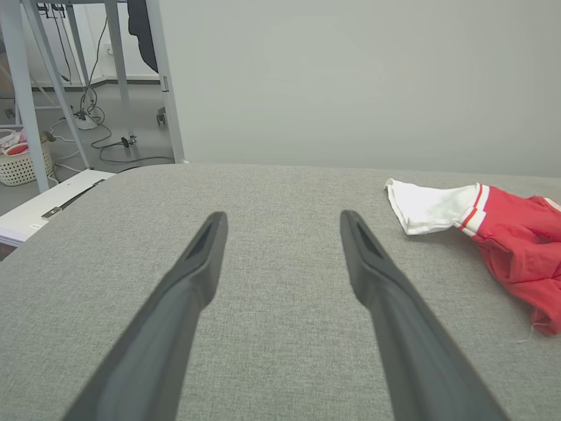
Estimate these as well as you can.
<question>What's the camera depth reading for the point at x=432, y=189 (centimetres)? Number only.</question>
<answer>38.4</answer>
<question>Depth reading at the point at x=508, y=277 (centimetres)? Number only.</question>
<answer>23.8</answer>
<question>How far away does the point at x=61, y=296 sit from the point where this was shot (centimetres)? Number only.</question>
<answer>24.4</answer>
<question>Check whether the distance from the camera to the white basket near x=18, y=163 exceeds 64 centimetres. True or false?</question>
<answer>True</answer>
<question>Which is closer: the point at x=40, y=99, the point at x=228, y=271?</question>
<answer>point at x=228, y=271</answer>
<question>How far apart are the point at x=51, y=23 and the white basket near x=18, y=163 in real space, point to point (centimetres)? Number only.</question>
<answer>165.6</answer>
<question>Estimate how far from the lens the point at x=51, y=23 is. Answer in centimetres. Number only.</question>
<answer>195.2</answer>
